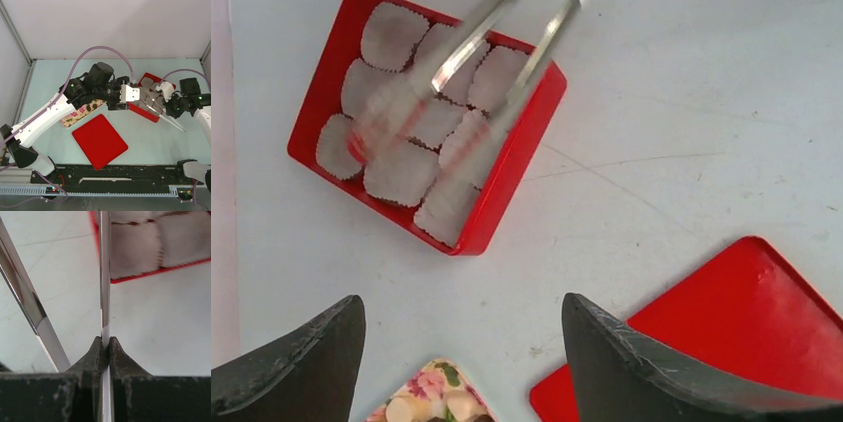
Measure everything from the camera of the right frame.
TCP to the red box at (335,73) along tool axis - 39.7 cm.
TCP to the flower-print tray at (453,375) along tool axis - 11.7 cm.
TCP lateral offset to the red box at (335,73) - Left by 14.6 cm.
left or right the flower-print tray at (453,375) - Left.
